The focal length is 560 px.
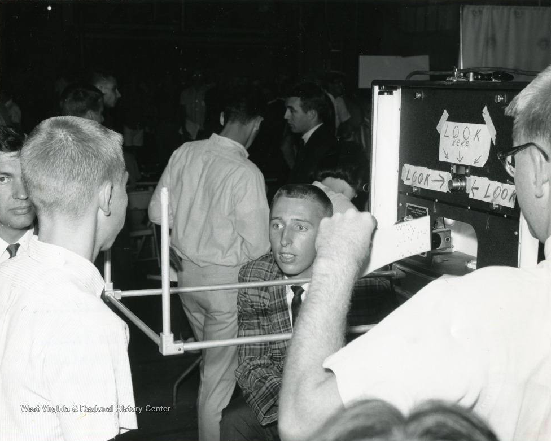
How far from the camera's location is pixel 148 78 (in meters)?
7.46

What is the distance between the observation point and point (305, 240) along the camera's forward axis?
209 cm

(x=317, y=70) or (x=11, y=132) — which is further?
(x=317, y=70)

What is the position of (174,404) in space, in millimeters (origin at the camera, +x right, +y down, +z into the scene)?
(-548, 1000, 3068)

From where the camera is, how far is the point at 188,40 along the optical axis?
7.27m

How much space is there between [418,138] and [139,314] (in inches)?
115

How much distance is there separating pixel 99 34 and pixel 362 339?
6.77m

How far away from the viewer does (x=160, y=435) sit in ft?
9.03

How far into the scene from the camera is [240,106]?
275cm

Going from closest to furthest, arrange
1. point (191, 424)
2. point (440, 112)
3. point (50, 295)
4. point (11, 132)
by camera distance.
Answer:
1. point (50, 295)
2. point (440, 112)
3. point (11, 132)
4. point (191, 424)

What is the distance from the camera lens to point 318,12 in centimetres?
698

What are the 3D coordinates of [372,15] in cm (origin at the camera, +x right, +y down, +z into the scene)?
(125, -264, 726)

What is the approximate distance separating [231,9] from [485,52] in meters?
3.64

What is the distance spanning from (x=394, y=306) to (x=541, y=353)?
1.22 metres

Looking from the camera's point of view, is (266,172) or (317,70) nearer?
(266,172)

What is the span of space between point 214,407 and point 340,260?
1.88 metres

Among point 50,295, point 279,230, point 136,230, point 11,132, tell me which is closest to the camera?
point 50,295

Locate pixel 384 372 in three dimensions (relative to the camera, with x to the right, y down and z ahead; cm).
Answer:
(16, 22, 83)

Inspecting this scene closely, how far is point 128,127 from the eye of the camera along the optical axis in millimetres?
6293

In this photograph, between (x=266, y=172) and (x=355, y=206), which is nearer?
(x=355, y=206)

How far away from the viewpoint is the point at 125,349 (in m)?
1.11

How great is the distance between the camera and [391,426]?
1.82 ft

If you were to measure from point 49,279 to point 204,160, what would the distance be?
5.46 feet
